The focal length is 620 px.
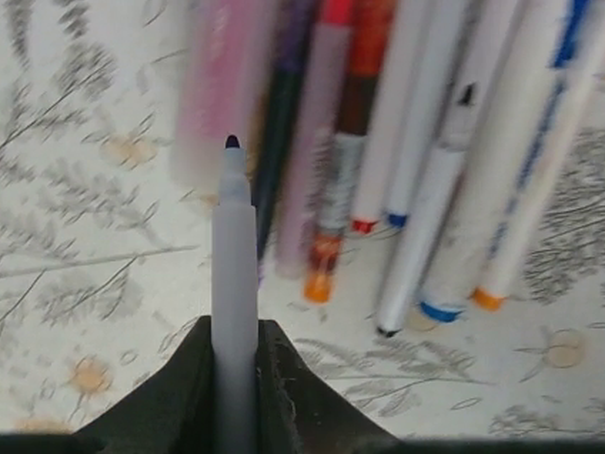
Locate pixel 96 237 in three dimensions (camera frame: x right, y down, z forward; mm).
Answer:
(-76, 4, 220)

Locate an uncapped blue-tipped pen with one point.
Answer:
(231,237)

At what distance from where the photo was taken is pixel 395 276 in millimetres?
199

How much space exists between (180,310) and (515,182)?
12.3 cm

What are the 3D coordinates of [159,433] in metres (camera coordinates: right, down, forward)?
(-0.019, 0.027, 0.078)

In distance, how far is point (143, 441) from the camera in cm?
7.4

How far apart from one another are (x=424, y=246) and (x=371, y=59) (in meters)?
0.057

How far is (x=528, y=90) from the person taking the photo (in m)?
0.171

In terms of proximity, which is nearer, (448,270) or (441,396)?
(448,270)

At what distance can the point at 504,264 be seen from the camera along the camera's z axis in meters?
0.191

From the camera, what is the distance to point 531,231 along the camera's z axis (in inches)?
7.40

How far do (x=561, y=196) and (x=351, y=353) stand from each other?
0.283 feet

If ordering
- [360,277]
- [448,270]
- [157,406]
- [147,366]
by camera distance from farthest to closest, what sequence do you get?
1. [147,366]
2. [360,277]
3. [448,270]
4. [157,406]

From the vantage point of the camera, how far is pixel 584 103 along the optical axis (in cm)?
17.4

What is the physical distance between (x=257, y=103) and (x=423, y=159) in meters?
0.051

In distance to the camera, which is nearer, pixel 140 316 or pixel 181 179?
pixel 181 179

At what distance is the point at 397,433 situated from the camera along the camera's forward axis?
0.234m

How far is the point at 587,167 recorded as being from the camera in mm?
190
